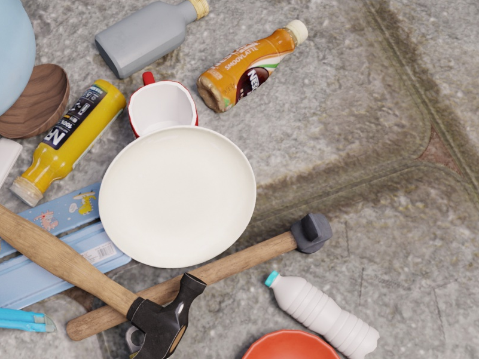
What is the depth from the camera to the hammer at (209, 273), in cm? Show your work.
Opposite edges: (72, 339), (329, 225)
Actual size across the line of sight ≈ 32.0 cm
Size in pixels = √((329 - 72)² + (339 - 225)²) = 281 px
Focal length ≈ 550 px
Distance = focal length × actual size / size in pixels = 550 × 32.0 / 281 = 62.6 cm
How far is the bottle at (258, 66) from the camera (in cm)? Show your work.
Opposite edges: (203, 100), (306, 26)
Actual size across the line of sight ≈ 17.0 cm
Size in pixels = √((306 - 203)² + (100 - 26)²) = 127 px
Distance = focal length × actual size / size in pixels = 550 × 17.0 / 127 = 73.6 cm
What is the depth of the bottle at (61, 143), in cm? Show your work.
Opposite edges: (114, 86), (20, 198)
Actual size across the line of sight ≈ 19.0 cm
Size in pixels = √((114 - 20)² + (198 - 86)²) = 146 px
Distance = focal length × actual size / size in pixels = 550 × 19.0 / 146 = 71.6 cm
